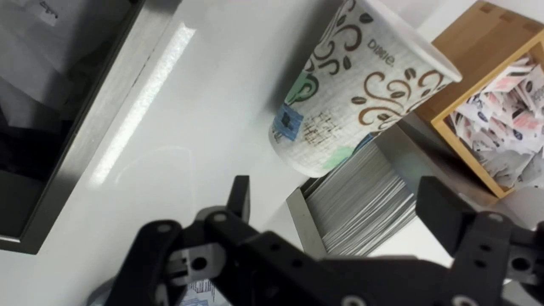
Query: Which lies at the greater depth: the point at <55, 206> or the point at <119, 75>? Use a full sentence.
Result: Of the two, the point at <55, 206> and the point at <119, 75>, the farther is the point at <55, 206>.
Query: what is distance of the point at <522, 173> to the camera
Use a full sentence.
Result: Seen from the camera, the point at <522, 173> lies at a depth of 0.281 meters.
Query: So is the point at <11, 206> further from the camera than 0.7 meters, would you say? Answer yes or no.
Result: no
Query: So is the point at <483, 267> further from the camera than 0.2 meters, would you say? Answer yes or no.
Result: no
